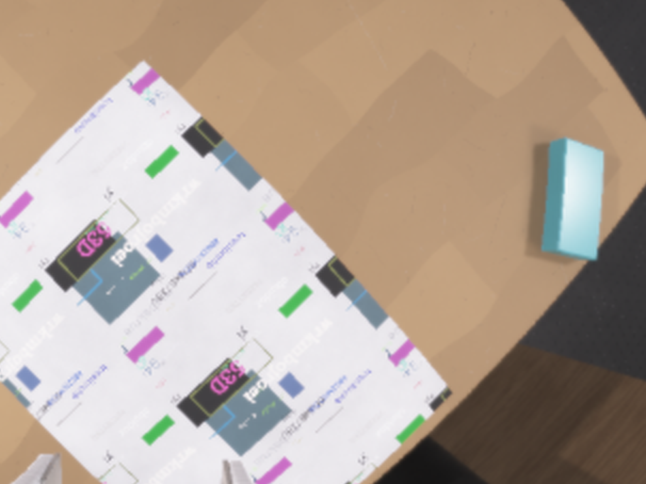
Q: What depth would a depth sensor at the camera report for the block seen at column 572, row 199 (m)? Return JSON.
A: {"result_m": 0.363}
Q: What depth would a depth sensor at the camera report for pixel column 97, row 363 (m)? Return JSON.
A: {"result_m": 0.310}
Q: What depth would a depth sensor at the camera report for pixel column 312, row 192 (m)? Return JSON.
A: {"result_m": 0.343}
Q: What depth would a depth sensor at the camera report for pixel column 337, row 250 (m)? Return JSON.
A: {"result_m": 0.346}
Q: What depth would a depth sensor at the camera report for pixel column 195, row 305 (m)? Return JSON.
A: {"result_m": 0.325}
